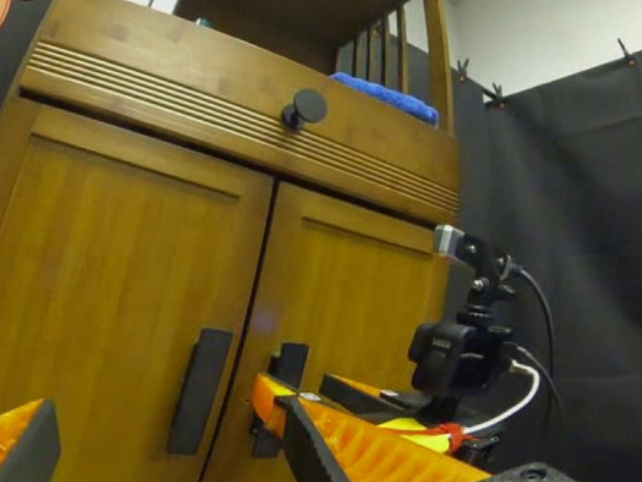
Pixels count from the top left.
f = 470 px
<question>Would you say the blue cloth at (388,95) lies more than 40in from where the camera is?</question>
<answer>No</answer>
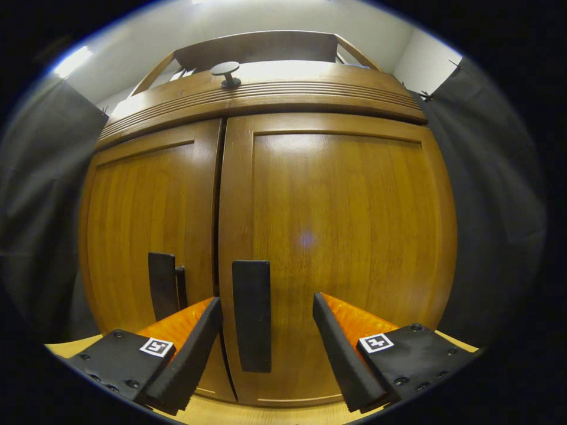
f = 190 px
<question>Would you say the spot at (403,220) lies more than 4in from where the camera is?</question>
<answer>Yes</answer>
